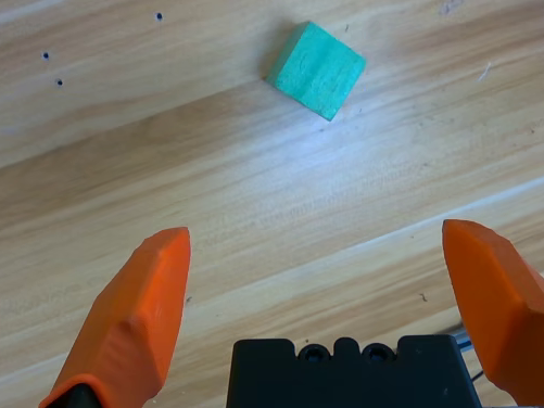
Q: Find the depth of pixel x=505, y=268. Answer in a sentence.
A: Pixel x=505, y=268 sits 4.1 in from the camera.
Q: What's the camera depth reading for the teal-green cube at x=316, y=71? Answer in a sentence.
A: From the lens, the teal-green cube at x=316, y=71 is about 9.4 in away.
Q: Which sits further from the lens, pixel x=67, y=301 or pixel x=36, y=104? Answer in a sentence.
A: Between pixel x=36, y=104 and pixel x=67, y=301, the object deeper in the scene is pixel x=67, y=301.
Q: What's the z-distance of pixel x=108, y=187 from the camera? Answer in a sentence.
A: Pixel x=108, y=187 has a depth from the camera of 11.2 in.
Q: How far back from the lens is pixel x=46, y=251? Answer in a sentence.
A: Measured from the camera, pixel x=46, y=251 is 11.6 in away.
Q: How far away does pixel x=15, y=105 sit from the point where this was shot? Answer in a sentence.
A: In camera coordinates, pixel x=15, y=105 has a depth of 10.3 in.
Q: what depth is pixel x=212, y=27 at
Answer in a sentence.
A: Looking through the camera, pixel x=212, y=27 is about 10.3 in away.
